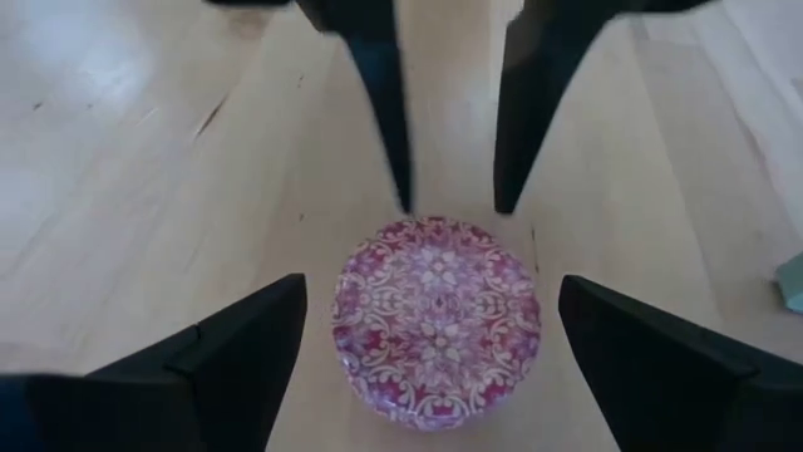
<question>Wider than 0.1 m? I mean the round patterned bowl at pixel [439, 324].
[A] No
[B] Yes</question>
<answer>A</answer>
<question>I'd like the distance from the camera to the round patterned bowl at pixel [439, 324].
[A] 0.20 m
[B] 0.11 m
[C] 0.36 m
[D] 0.65 m</question>
<answer>B</answer>
